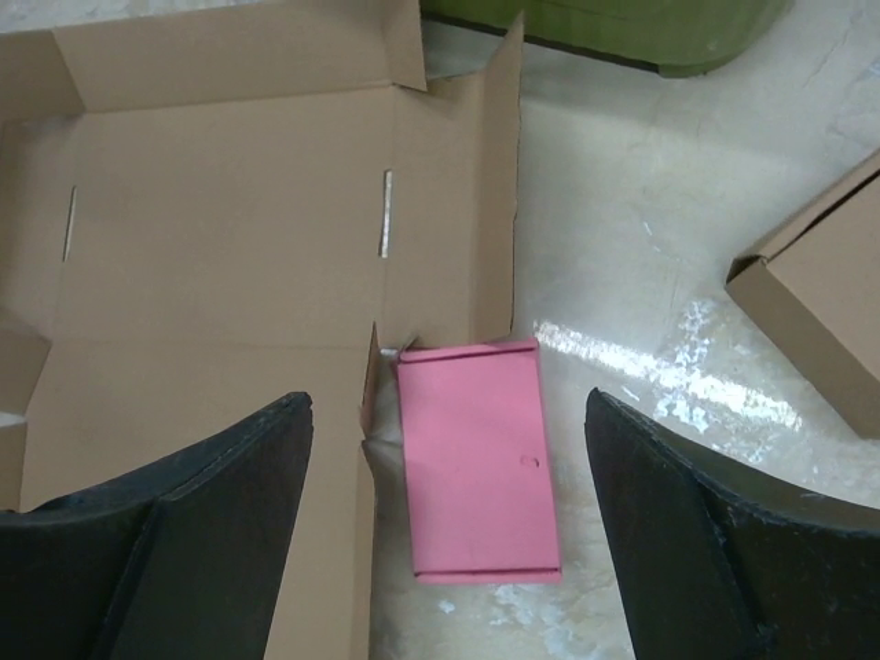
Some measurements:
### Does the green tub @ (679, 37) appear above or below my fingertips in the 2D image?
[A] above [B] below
A

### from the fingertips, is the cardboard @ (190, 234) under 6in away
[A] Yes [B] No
B

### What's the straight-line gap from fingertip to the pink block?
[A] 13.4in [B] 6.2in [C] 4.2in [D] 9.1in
B

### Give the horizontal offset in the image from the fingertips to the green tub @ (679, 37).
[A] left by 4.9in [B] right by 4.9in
B

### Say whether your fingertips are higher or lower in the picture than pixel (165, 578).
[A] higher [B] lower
A

